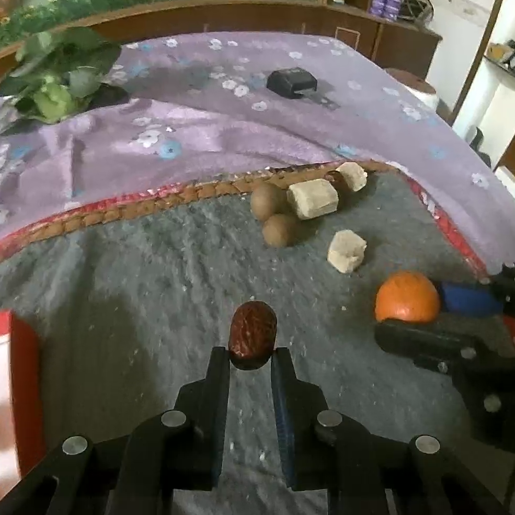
Tell me the width of the date in the real world. (Unit: m)
=> 0.018 m
Quick question, how long is the date? (Unit: m)
=> 0.028 m
For this photo, is the date or the grey mat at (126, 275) closer to the camera?
=> the date
How far from the camera would you say the red box is? (Unit: m)
=> 0.139 m
